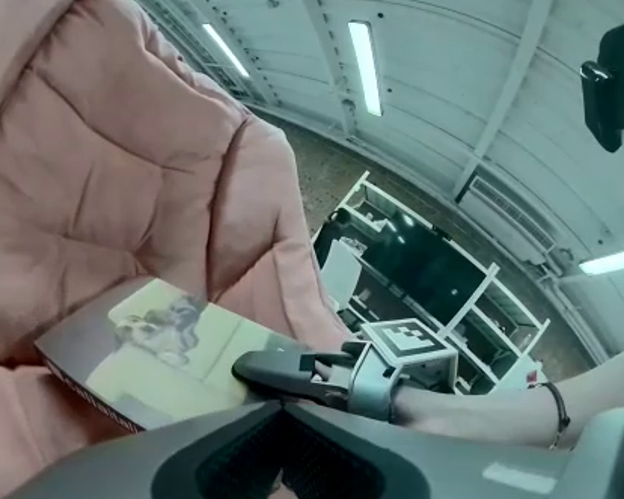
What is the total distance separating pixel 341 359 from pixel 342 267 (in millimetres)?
1665

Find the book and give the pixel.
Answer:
(168,348)

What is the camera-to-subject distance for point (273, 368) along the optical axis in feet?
0.604

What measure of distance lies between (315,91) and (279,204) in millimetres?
4582

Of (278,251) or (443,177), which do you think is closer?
(278,251)

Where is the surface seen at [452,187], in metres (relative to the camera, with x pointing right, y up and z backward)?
(2.401, 1.112, -3.719)

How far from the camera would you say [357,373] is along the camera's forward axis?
0.160m

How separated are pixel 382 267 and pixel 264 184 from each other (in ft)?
8.968

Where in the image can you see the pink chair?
[24, 213]

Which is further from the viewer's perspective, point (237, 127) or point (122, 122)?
point (237, 127)

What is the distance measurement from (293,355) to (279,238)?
0.918 feet

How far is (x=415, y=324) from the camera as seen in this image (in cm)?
21.8

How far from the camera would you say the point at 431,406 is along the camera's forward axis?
136mm

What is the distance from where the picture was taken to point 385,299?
3167mm

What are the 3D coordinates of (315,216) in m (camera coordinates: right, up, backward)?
(0.075, 0.629, -4.388)

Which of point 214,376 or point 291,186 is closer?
point 214,376

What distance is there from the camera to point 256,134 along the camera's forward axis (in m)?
0.502

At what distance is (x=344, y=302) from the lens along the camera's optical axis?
1.939m

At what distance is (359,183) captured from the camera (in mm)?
3468
